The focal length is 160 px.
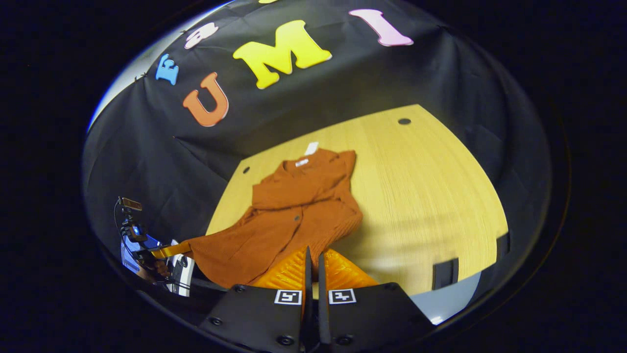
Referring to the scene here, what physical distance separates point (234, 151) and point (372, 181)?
0.810m

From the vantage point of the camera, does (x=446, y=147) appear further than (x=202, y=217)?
No

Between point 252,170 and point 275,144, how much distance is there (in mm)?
209

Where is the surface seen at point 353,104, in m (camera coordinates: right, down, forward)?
(0.177, -0.391, 0.620)

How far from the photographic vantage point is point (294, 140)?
0.812 m

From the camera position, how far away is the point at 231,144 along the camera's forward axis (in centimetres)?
81.6

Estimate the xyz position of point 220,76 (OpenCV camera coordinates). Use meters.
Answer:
(-0.451, -0.565, 0.490)

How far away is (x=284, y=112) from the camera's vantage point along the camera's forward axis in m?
0.666

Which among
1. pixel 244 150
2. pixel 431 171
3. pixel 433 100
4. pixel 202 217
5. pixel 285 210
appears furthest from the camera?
pixel 202 217

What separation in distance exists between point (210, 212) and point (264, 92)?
1076mm

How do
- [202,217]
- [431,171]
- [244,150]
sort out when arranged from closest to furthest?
1. [431,171]
2. [244,150]
3. [202,217]

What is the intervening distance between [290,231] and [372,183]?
26.7 cm

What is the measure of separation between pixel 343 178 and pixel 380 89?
0.503 m

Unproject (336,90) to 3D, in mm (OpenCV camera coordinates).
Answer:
(95, -434, 570)

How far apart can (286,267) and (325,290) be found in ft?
0.127

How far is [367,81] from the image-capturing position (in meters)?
0.517

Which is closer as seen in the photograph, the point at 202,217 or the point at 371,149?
the point at 371,149

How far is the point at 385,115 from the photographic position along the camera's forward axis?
2.063 feet

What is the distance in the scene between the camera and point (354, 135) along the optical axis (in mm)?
618

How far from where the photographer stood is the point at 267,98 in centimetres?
60.6

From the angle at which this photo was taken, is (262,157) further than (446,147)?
Yes

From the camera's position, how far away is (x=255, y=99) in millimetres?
606

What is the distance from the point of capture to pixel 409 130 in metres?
0.491
